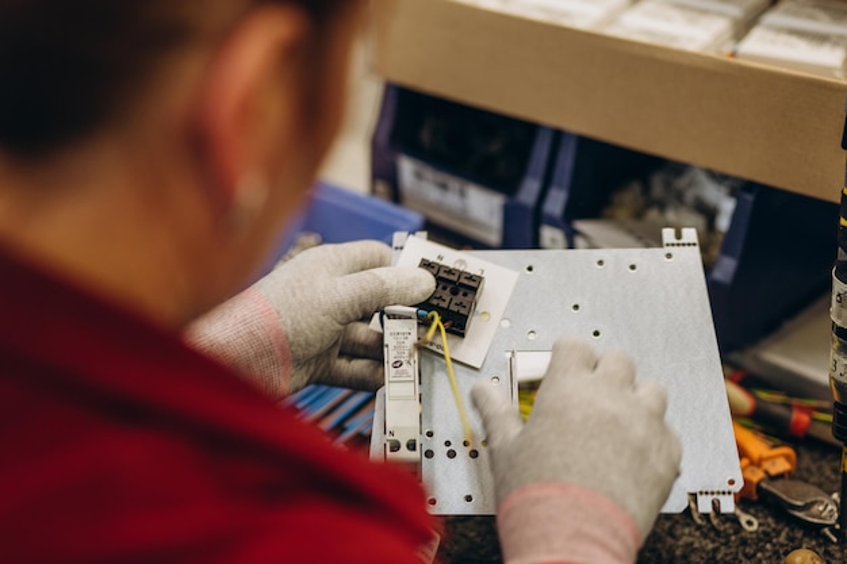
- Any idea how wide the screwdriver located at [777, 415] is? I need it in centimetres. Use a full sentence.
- The span of the screwdriver located at [777, 415] from edge to edge is 2.7 centimeters.
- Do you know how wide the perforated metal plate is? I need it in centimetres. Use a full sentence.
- The width across the perforated metal plate works out to 27.1 centimeters.
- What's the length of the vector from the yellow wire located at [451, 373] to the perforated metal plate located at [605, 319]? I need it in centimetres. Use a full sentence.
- The straight-line distance between the yellow wire located at [451, 373] and the perforated metal plate located at [605, 319] is 13.1 centimeters.
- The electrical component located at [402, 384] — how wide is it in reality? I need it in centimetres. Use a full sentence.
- Edge to edge, the electrical component located at [402, 384] spans 2.4 centimeters.
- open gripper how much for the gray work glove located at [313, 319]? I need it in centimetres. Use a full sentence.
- From the image, the width of the gray work glove located at [313, 319] is estimated at 10.4 centimeters.
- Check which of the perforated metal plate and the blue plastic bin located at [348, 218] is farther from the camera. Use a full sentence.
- Comparing the perforated metal plate with the blue plastic bin located at [348, 218], the object at greater depth is the blue plastic bin.
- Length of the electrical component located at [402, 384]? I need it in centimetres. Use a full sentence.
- The longest measurement of the electrical component located at [402, 384] is around 11.7 centimeters.
